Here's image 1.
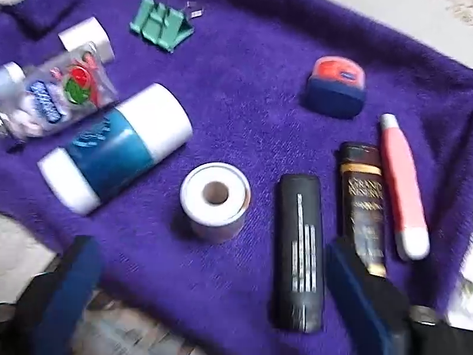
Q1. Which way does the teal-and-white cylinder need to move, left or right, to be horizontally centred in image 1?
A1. right

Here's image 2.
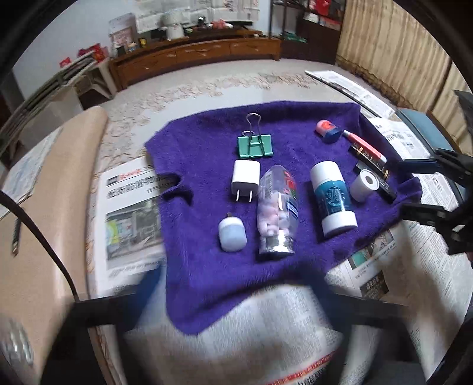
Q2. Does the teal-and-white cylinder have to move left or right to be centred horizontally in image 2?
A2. left

